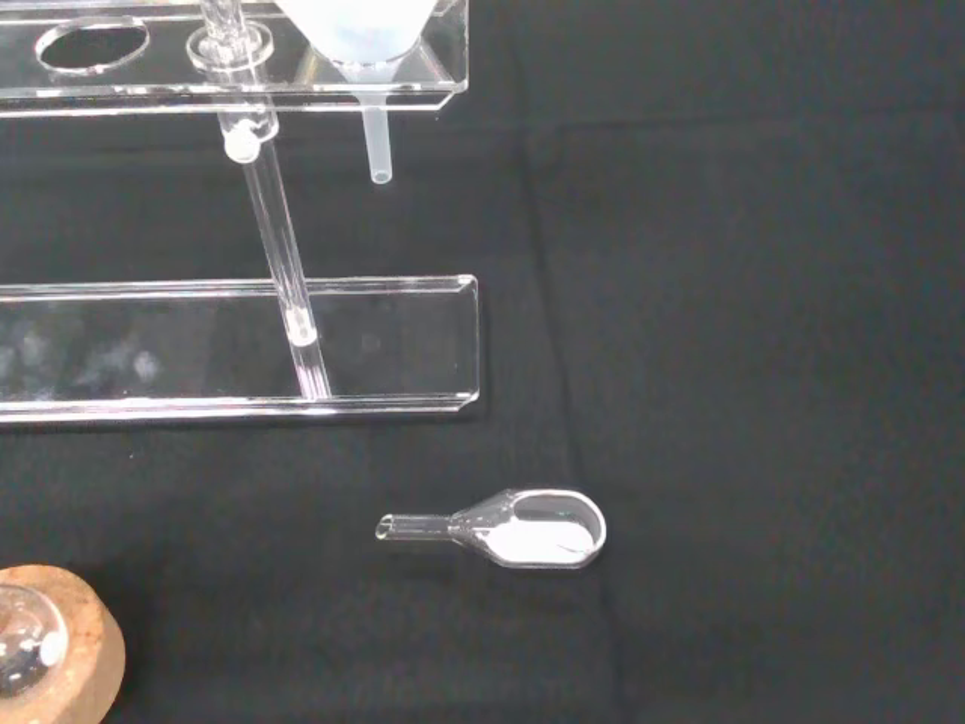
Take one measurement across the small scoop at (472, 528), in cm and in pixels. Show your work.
Physical span ~ 10.7 cm
Endpoints: (377, 528), (605, 528)
Span in pixels = 605 - 377 = 228 px
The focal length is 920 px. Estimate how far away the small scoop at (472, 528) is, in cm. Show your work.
Depth = focal length * physical span / span in pixels = 920 * 10.7 / 228 = 43.2 cm
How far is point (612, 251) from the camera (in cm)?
57.4
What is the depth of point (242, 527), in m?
0.443
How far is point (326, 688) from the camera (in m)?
0.390
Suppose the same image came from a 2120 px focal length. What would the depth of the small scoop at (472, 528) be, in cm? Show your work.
Depth = focal length * physical span / span in pixels = 2120 * 10.7 / 228 = 99.5 cm
